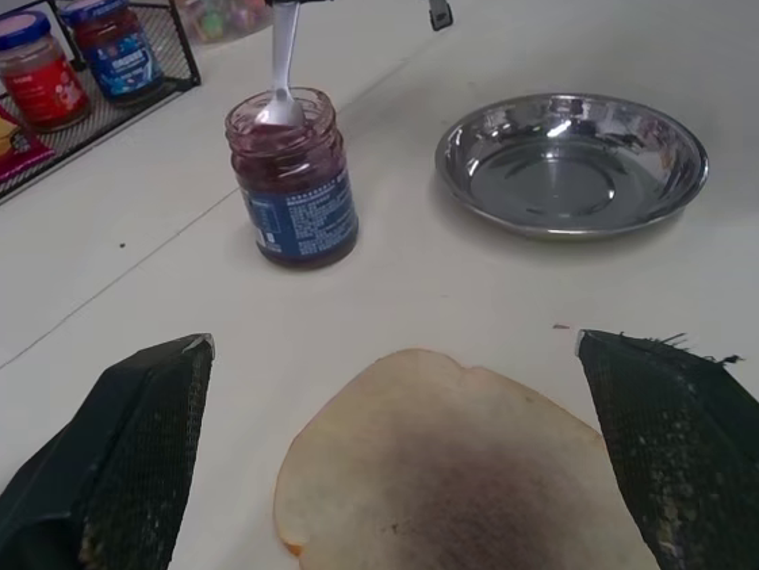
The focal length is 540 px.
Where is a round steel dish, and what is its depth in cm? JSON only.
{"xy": [547, 164], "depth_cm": 32.1}
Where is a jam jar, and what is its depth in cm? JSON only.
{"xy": [291, 169], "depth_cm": 25.5}
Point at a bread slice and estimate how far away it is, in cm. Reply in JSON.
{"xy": [444, 498], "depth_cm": 18.0}
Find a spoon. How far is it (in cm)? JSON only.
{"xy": [282, 110], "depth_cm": 25.6}
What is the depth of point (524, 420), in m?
0.20
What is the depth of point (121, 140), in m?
0.44
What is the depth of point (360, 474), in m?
0.19
